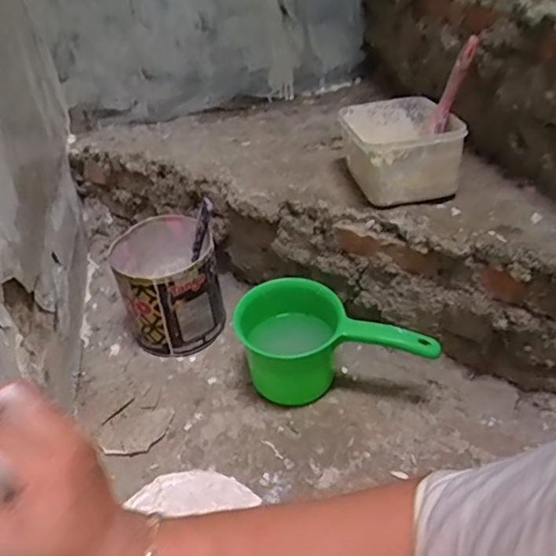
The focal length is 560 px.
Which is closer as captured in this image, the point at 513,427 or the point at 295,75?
the point at 513,427

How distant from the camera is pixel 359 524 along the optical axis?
0.346 m

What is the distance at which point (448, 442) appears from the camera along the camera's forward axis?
665 millimetres

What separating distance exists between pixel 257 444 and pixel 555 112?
514 millimetres

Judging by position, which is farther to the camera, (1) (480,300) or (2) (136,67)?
(2) (136,67)

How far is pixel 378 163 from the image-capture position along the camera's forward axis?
2.204 ft

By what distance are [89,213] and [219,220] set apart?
0.300 metres

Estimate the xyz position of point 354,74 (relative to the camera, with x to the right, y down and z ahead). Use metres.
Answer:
(0.149, -0.396, 1.099)

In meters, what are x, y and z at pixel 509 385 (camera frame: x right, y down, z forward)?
(0.286, 0.133, 0.695)

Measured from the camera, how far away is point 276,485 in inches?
25.45

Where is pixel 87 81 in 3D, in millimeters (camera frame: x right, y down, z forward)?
(-334, -345, 988)

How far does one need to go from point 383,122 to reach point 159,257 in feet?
1.290

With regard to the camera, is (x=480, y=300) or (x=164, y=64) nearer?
(x=480, y=300)

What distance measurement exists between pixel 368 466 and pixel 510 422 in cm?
18.4

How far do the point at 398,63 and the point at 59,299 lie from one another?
665 millimetres

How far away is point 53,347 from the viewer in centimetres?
69.1

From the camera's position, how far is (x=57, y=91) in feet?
3.172

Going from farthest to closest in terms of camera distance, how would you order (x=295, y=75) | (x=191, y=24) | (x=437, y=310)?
1. (x=295, y=75)
2. (x=191, y=24)
3. (x=437, y=310)

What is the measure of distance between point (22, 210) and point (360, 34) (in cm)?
68.2

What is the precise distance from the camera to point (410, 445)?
26.27 inches

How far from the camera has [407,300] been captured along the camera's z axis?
2.351 ft

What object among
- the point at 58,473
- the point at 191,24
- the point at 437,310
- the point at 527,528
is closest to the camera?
the point at 527,528

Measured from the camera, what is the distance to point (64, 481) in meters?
0.288
